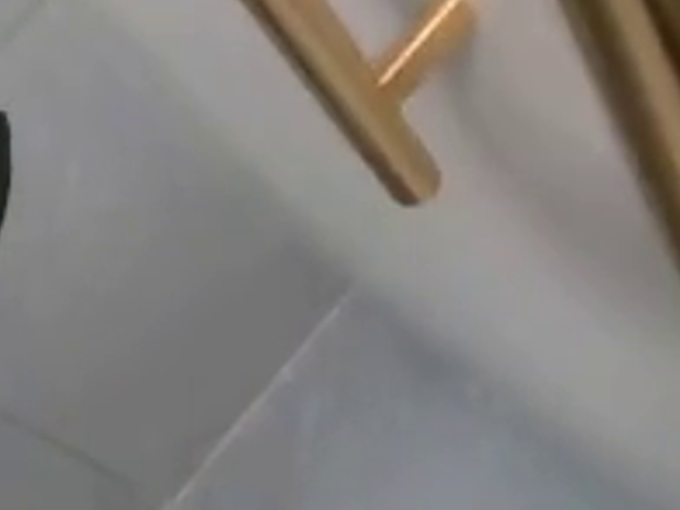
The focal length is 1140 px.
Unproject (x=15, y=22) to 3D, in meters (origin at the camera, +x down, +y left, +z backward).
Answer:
(-0.122, 0.169, -0.587)

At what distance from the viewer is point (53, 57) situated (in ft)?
2.004

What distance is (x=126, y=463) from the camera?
806mm

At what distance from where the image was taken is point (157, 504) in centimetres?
84.9

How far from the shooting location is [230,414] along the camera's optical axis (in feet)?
2.778

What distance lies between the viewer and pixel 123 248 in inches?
27.88

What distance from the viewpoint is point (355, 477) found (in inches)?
33.44

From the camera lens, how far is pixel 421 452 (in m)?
0.831

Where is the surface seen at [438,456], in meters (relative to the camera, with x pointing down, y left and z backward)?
(0.143, -0.072, -0.823)

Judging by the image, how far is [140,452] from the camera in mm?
810

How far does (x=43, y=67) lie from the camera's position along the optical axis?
610mm
